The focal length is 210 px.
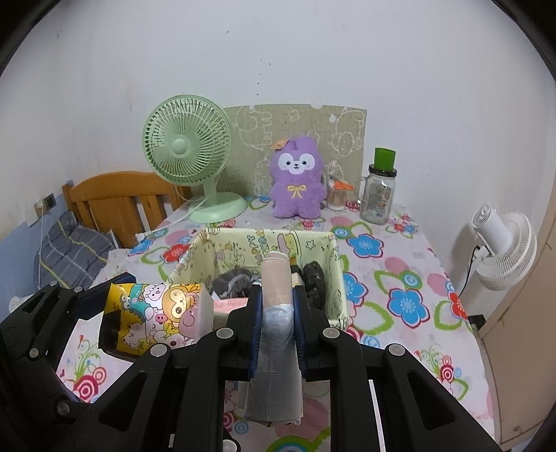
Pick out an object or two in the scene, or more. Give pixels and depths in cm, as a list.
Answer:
- plastic bag roll [276,299]: 10.9 cm

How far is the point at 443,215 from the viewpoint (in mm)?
574

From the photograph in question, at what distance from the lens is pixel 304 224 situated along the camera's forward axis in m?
0.509

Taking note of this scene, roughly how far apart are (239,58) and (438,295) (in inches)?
28.98

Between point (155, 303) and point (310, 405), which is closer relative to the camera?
point (155, 303)

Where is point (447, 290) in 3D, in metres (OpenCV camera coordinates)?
(0.321, 0.098, 0.297)

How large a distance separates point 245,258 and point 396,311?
0.822 ft

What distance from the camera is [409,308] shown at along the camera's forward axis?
0.922 ft

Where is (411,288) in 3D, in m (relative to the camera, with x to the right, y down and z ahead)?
(0.237, 0.088, 0.314)

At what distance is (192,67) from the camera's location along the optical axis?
45.8 centimetres

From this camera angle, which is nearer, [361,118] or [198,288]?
[198,288]

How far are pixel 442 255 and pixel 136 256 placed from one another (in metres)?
1.008

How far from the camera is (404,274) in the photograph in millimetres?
347

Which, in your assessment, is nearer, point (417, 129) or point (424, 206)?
point (417, 129)

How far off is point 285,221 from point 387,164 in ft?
0.933

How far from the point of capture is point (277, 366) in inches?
3.54

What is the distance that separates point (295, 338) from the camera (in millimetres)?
97

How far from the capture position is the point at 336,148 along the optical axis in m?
0.550
